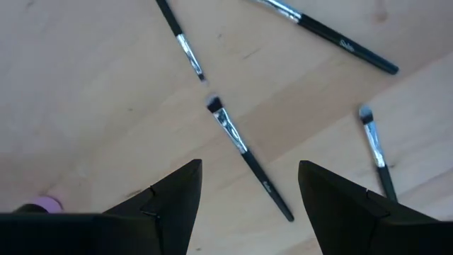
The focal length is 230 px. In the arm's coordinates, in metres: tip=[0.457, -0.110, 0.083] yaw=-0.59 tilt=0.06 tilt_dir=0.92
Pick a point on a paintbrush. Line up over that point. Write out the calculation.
Paintbrush: pixel (216, 108)
Going straight down, the gripper lands at: (240, 124)
Error right in the picture ≈ -0.020 m
Error up in the picture ≈ 0.013 m
Picture right, in the arm's axes = (cos(yaw), sin(yaw)) = (cos(-0.59), sin(-0.59)) = (0.831, -0.556)
Picture up, in the arm's axes = (-sin(yaw), cos(yaw)) = (0.556, 0.831)
Move = error right × picture right + error up × picture up = -0.020 × (0.831, -0.556) + 0.013 × (0.556, 0.831) = (-0.009, 0.022) m
Target = tip + move = (0.457, -0.110) + (-0.009, 0.022) = (0.448, -0.088) m
Length of the move = √((-0.009)² + 0.022²) = 0.024 m
Lined up before the move (within 0.02 m)? 0.024 ≥ 0.02, so no
